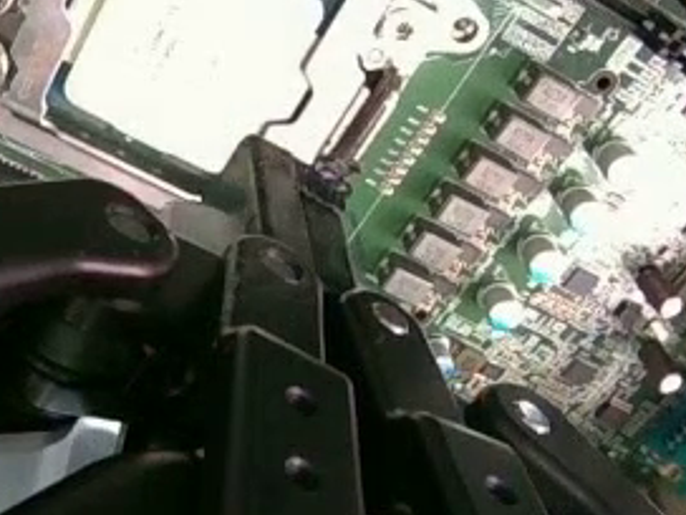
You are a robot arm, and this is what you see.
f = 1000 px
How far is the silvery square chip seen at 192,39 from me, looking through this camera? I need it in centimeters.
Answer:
19.1
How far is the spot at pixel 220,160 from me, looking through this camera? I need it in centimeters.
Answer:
20.6
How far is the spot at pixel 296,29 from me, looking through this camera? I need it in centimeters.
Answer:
19.3
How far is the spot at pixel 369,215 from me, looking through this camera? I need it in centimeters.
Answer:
22.5
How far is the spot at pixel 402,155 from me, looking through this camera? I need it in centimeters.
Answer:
21.8
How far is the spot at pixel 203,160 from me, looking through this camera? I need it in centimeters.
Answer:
20.5
